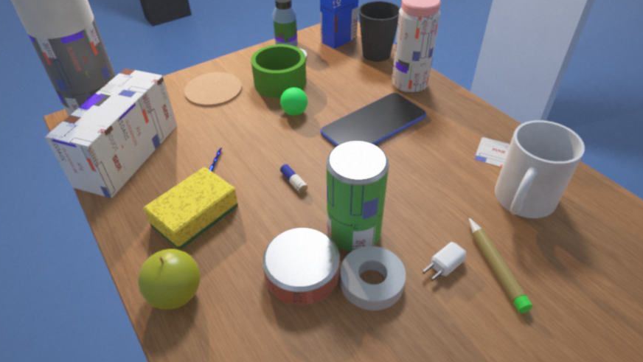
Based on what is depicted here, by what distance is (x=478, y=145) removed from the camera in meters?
0.694

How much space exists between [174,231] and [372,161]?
0.242 meters

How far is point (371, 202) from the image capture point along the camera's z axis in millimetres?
500

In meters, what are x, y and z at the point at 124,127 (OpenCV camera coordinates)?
(-0.259, -0.070, 0.623)

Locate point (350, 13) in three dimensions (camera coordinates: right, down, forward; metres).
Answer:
(0.054, -0.310, 0.877)

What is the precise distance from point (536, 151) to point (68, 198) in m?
1.762

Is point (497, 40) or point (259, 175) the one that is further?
point (497, 40)

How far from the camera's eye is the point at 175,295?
479 millimetres

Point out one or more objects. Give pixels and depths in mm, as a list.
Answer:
- can [355, 195]: 487 mm
- phone [374, 121]: 725 mm
- mug [537, 169]: 542 mm
- battery [293, 178]: 632 mm

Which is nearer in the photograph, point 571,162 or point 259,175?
point 571,162

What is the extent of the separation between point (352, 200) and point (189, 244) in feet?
0.713

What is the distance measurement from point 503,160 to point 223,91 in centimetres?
45.9

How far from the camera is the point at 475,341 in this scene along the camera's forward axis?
0.480 meters

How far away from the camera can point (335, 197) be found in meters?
0.504

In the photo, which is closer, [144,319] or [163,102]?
[144,319]

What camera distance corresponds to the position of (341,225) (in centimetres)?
52.8

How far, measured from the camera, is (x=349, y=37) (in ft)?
2.984

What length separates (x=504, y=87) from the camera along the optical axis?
6.801ft
